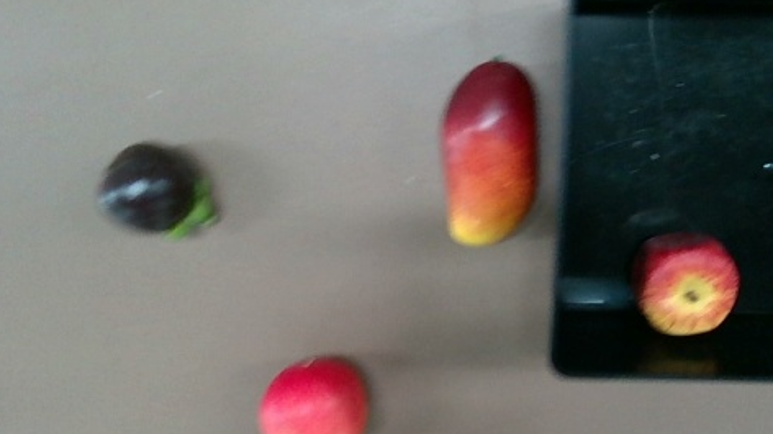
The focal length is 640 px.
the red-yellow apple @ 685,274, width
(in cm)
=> My estimate is 7 cm.
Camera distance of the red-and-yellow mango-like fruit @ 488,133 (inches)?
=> The red-and-yellow mango-like fruit @ 488,133 sits about 15 in away.
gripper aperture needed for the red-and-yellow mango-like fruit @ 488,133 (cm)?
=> Looks like 6 cm.
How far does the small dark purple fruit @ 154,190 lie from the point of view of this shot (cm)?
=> I'd estimate 42 cm.
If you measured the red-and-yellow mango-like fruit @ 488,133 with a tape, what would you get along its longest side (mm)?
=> Roughly 118 mm at its longest.
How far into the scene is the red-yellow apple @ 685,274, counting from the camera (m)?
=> The camera is 0.41 m from the red-yellow apple @ 685,274.
